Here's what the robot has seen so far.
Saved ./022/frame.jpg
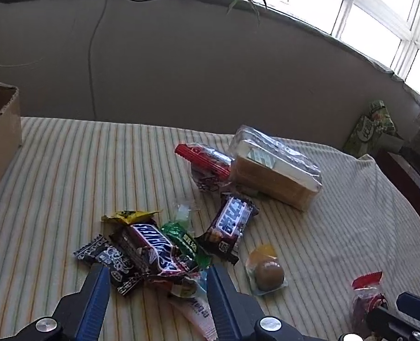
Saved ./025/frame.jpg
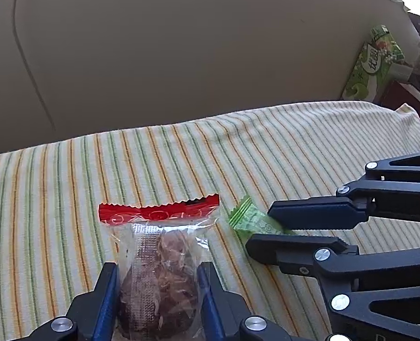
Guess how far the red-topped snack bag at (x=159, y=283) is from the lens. Estimated at 9.5 cm.
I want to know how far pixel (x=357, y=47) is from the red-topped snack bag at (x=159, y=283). It's about 92.2 cm.
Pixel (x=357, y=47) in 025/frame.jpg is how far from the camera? Approximately 74.9 cm.
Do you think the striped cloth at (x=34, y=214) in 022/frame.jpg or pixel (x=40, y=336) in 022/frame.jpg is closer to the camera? Closer: pixel (x=40, y=336) in 022/frame.jpg
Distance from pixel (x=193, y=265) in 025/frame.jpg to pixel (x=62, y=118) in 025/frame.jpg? approx 51.5 cm
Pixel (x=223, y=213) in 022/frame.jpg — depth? Its depth is about 24.4 cm.
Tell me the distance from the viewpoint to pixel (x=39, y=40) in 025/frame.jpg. About 38.7 cm.
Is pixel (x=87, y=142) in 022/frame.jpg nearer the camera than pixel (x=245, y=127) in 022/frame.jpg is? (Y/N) Y
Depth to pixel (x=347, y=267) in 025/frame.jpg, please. The camera is 10.0 cm from pixel (x=347, y=267) in 025/frame.jpg.
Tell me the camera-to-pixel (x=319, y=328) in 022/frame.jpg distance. Pixel (x=319, y=328) in 022/frame.jpg sits about 19.7 cm away.
